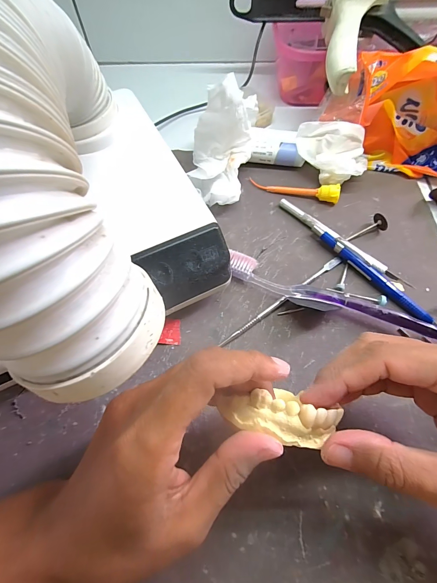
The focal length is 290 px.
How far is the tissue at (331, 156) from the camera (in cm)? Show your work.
Edge pixels: (297, 150), (364, 150)
True span parallel to the image plane ≈ 6.8 cm
Apparent span = 364 - 297 = 67 px
Depth = focal length × true span / apparent span = 290 × 6.8 / 67 = 29.4 cm
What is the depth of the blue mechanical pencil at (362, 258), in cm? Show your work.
Edge pixels: (284, 198), (432, 324)
True span parallel to the image plane ≈ 17.3 cm
Apparent span = √((432 - 284)² + (324 - 198)²) = 194 px
Depth = focal length × true span / apparent span = 290 × 17.3 / 194 = 25.9 cm
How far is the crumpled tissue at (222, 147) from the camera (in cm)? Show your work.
Edge pixels: (236, 80), (205, 203)
True span parallel to the image plane ≈ 11.4 cm
Apparent span = √((236 - 205)² + (203 - 80)²) = 127 px
Depth = focal length × true span / apparent span = 290 × 11.4 / 127 = 26.0 cm
